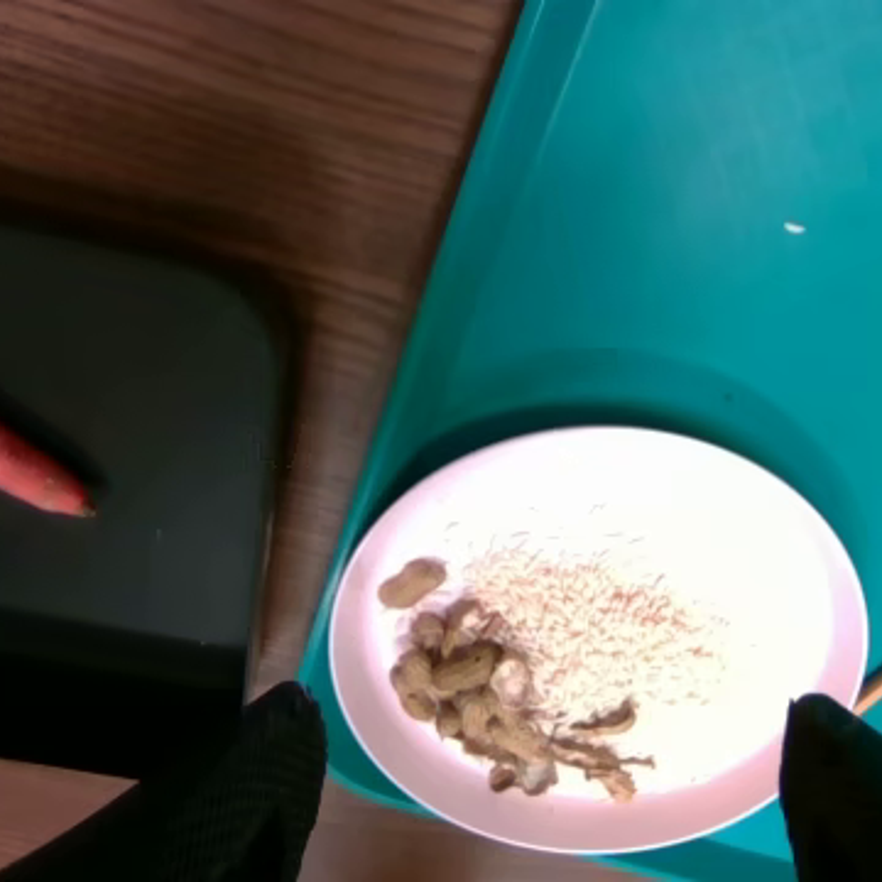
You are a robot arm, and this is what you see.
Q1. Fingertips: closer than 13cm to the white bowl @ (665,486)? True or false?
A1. False

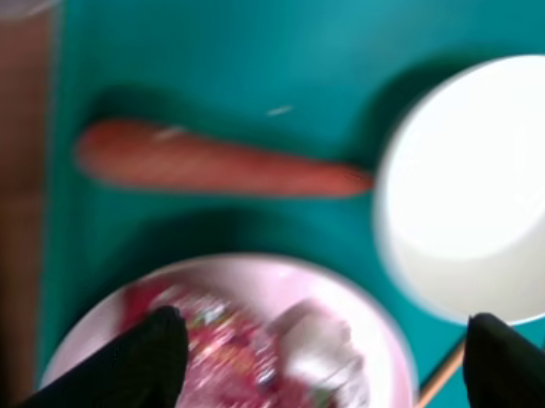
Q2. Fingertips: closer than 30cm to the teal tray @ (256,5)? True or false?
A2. True

